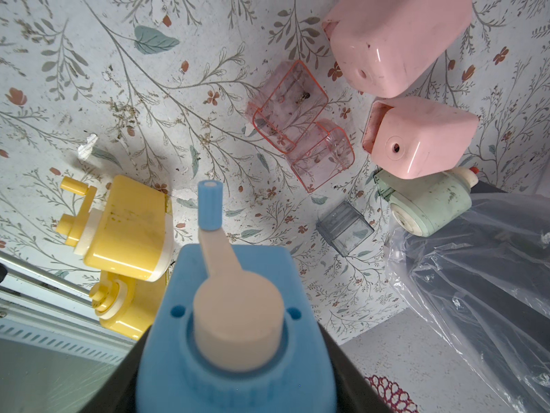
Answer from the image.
Question: How much deeper does point x=125, y=292 sit in the image than point x=64, y=72?
Answer: It's 6 cm deeper.

Question: Report the depth value at point x=61, y=39.
Answer: 14 cm from the camera.

Question: distance camera point x=331, y=114
Answer: It's 26 cm away.

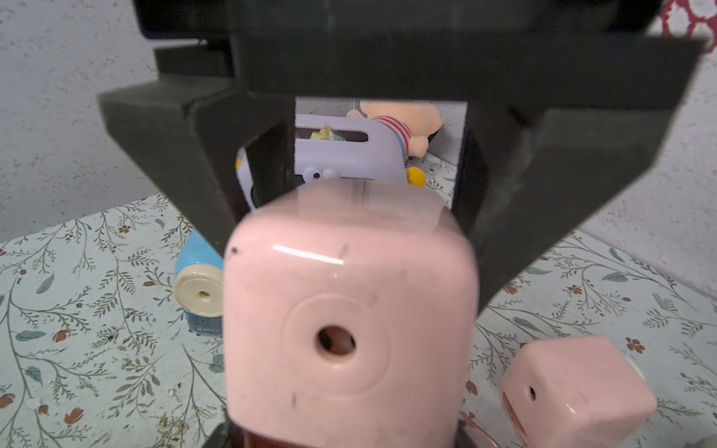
Question: How much deeper does point x=626, y=274 sit in the image than point x=252, y=127?
Answer: It's 34 cm deeper.

Question: Report the depth value at point x=603, y=193.
Answer: 6 cm from the camera.

Question: distance camera point x=254, y=316
Answer: It's 7 cm away.

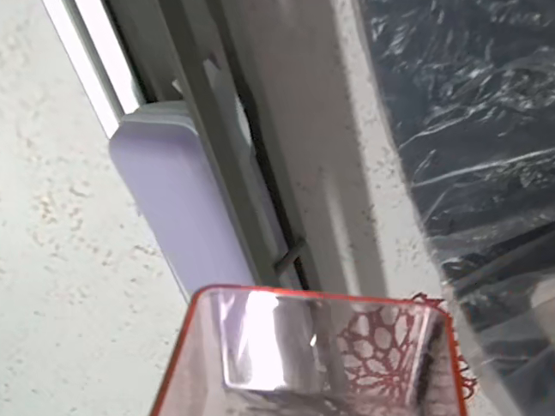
Question: How much deeper does point x=23, y=250 sit in the image than point x=511, y=123?
Answer: It's 21 cm deeper.

Question: Report the depth value at point x=358, y=262.
Answer: 50 cm from the camera.

Question: distance camera point x=29, y=318
Answer: It's 45 cm away.

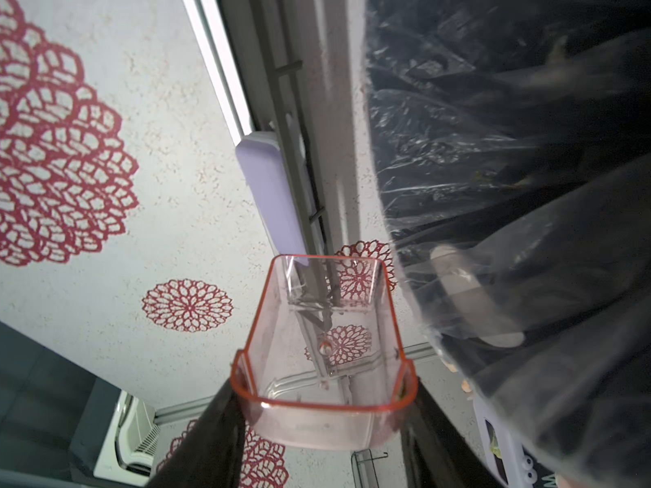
Question: How much deeper does point x=157, y=56 sit in the image than point x=536, y=332?
Answer: It's 15 cm deeper.

Question: Report the depth value at point x=1, y=144.
Answer: 31 cm from the camera.

Question: distance camera point x=145, y=262
Answer: It's 47 cm away.

